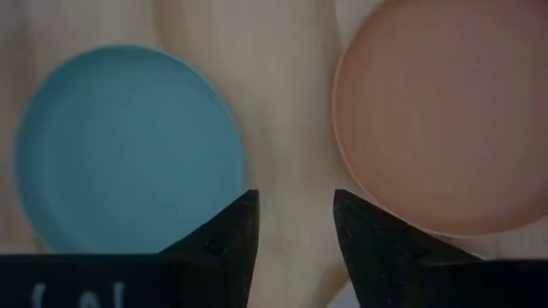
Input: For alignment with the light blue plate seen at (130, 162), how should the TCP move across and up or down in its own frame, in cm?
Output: Left by 13.1 cm, down by 2.7 cm
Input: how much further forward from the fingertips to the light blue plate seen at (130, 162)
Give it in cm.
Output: 11.7 cm
